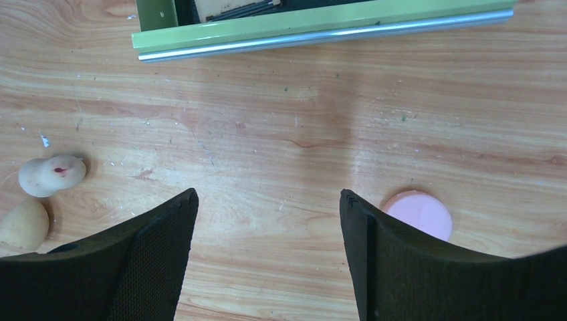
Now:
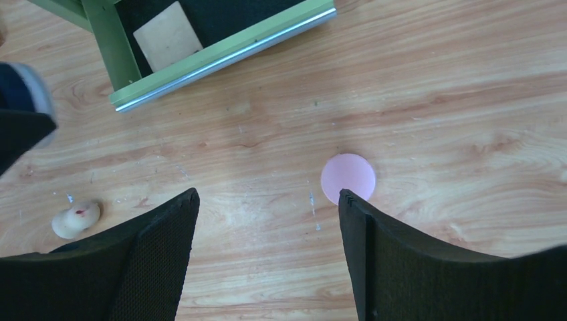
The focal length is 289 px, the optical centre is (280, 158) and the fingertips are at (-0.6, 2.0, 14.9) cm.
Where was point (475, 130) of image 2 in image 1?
out of view
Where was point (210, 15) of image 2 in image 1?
out of view
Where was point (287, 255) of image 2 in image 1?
[312, 280]
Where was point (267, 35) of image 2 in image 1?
[398, 21]
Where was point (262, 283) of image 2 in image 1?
[274, 301]
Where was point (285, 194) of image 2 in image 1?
[330, 214]
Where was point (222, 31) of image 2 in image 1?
out of view
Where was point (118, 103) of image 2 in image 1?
[143, 49]
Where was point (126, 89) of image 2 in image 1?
[158, 33]
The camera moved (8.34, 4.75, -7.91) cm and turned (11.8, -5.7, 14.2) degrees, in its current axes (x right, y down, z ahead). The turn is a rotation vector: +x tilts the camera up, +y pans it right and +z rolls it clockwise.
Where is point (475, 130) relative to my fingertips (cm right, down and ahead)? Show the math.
In image 1: out of view, so can't triangulate
Depth ~ 27.8 cm
Right of the camera ~ 19.0 cm
Down from the camera ~ -2.7 cm
From the fingertips = (right, down, depth) - fingertips = (19.0, -2.7, 27.8) - (-0.6, 2.0, 14.9) = (19.6, -4.7, 12.9) cm
Between the fingers? no
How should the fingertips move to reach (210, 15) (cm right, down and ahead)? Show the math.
In image 1: out of view, so can't triangulate
Depth ~ 32.7 cm
Right of the camera ~ -8.1 cm
Down from the camera ~ -16.4 cm
From the fingertips = (right, down, depth) - fingertips = (-8.1, -16.4, 32.7) - (-0.6, 2.0, 14.9) = (-7.5, -18.4, 17.8) cm
Between the fingers? no
